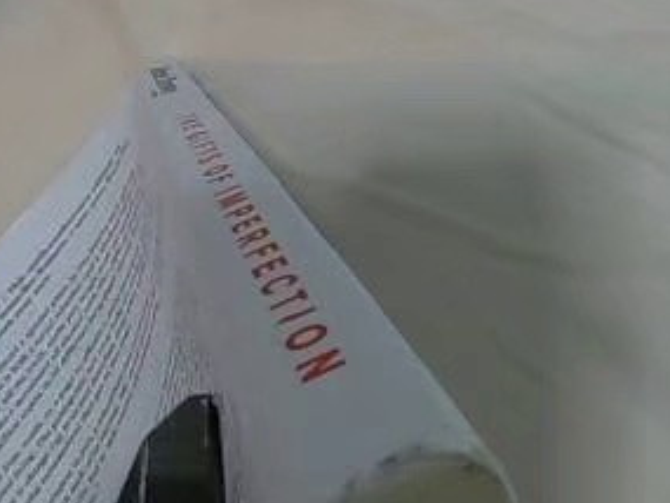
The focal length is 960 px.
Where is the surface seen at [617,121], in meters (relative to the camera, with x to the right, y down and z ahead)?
(0.053, -0.025, 0.194)

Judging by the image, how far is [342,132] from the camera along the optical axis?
0.215 meters

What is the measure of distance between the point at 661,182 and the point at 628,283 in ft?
0.067

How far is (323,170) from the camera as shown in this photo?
0.697ft

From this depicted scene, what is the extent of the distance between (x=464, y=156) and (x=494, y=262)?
24 millimetres

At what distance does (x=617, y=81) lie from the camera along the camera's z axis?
197 mm

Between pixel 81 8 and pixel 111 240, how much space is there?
3.91 inches

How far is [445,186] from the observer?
20.2 cm

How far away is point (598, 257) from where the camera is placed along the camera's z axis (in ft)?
0.608

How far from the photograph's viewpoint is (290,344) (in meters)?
0.078

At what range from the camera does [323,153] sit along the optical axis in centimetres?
21.4

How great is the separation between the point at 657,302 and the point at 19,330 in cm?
13.0

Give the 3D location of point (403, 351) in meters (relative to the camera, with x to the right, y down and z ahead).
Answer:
(0.005, 0.008, 0.074)

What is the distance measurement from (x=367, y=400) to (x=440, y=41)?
161 mm

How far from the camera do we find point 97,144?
24.6 cm

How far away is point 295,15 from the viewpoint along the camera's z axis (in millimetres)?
235

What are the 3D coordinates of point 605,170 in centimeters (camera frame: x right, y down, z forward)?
(5.0, -1.5, 19.1)
